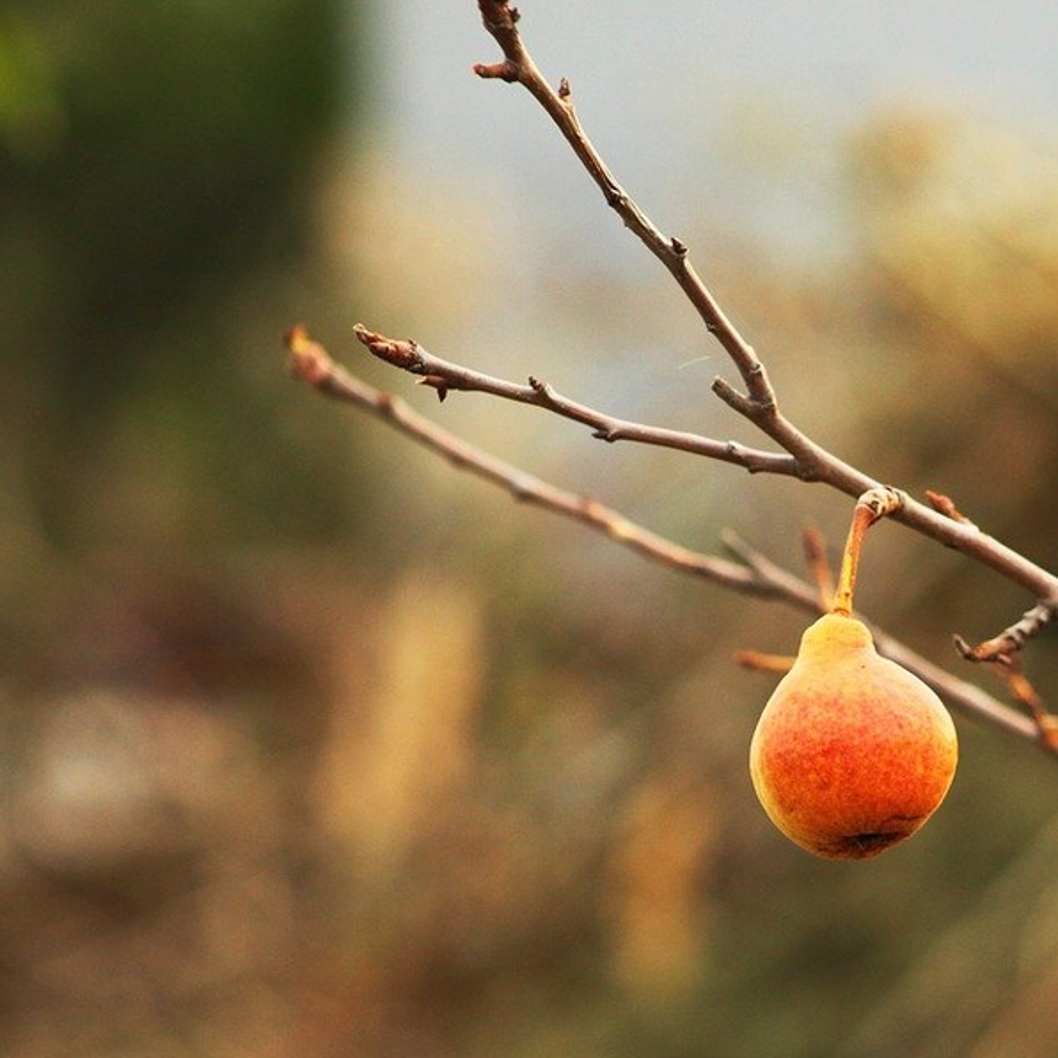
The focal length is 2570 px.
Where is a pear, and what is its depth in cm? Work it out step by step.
Position in the image: (849, 737)
Edge pixels: (852, 858), (858, 512)
Span in the image = sqrt((858 - 852)^2 + (858 - 512)^2) = 346 px
Actual span: about 7.3 cm
Distance = focal length * actual span / span in the image = 2570 * 7.3 / 346 = 54.2 cm
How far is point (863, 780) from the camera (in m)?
0.539
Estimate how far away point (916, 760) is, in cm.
54.2
